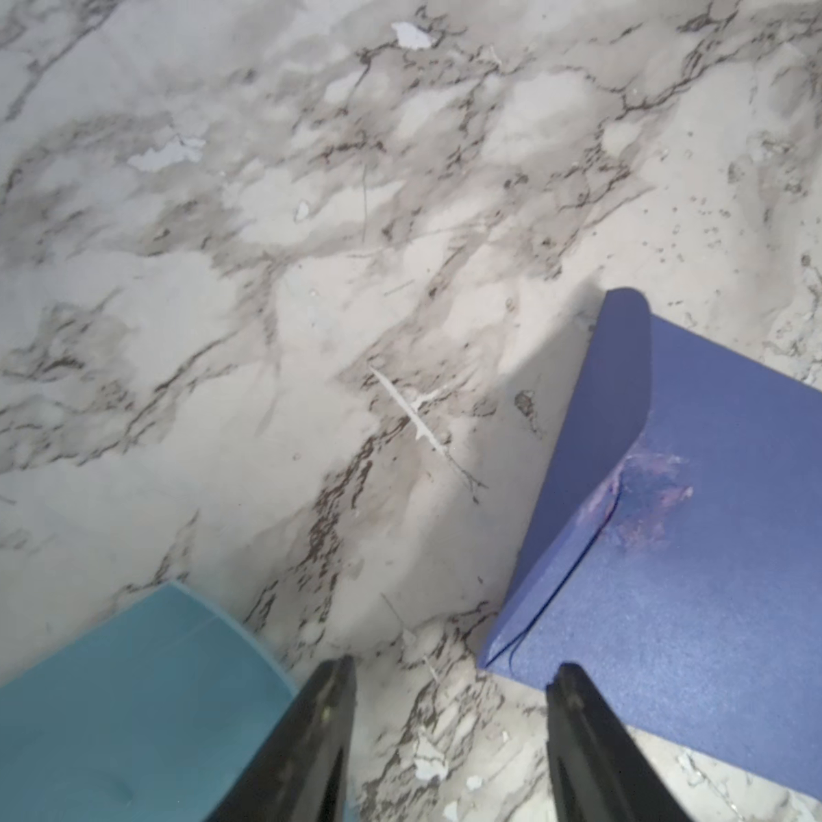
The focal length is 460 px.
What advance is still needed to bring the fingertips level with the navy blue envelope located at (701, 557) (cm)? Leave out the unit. 4.4
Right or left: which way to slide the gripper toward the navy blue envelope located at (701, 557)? right
